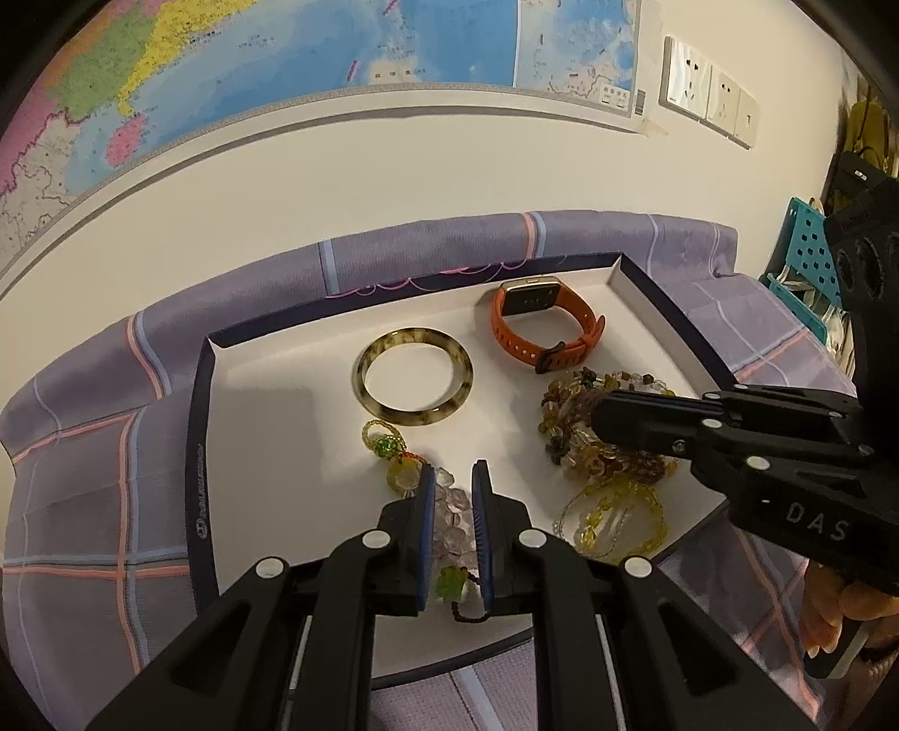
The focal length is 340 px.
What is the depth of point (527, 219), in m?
0.26
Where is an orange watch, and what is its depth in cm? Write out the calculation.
Position in the image: (541, 293)
Edges: (498, 289), (586, 356)
Size in the image = √((586 − 498)² + (356 − 289)²) = 111 px
Real size ≈ 6.7 cm
Depth = focal length × real size / size in the image = 340 × 6.7 / 111 = 20.5 cm
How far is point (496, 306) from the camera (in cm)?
19.9
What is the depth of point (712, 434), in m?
0.09
